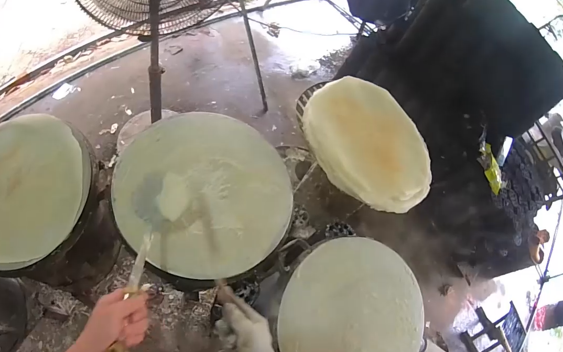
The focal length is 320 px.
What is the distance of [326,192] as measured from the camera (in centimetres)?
99.2

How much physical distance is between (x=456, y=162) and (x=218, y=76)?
149.6cm

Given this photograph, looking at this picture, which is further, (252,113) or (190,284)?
(252,113)

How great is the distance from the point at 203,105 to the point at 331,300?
59.51 inches

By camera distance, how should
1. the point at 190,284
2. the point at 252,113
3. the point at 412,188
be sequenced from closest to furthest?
the point at 190,284
the point at 412,188
the point at 252,113

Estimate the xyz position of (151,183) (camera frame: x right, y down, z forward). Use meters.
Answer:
(-0.235, 0.010, 0.551)

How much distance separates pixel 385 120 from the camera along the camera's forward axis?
0.861m

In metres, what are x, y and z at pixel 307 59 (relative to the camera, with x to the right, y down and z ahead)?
(0.217, -0.882, 2.321)

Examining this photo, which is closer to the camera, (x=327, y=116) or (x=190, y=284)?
(x=190, y=284)

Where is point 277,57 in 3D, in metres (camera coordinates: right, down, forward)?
(-0.004, -0.870, 2.248)

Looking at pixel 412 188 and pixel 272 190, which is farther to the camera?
pixel 412 188

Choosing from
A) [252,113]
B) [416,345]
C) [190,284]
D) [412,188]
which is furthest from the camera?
[252,113]

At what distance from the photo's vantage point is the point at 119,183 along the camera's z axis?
617 millimetres

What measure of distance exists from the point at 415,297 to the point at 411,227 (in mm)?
1118

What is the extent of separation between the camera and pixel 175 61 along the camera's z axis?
1915mm

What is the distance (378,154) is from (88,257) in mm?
813

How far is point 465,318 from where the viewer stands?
1795mm

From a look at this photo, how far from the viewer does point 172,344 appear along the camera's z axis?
116.5 centimetres

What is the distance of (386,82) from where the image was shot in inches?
60.94

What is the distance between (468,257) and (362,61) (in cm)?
131.0

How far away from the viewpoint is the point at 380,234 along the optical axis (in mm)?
1795

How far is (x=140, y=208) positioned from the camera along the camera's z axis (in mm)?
533

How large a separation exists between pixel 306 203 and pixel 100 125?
1211mm
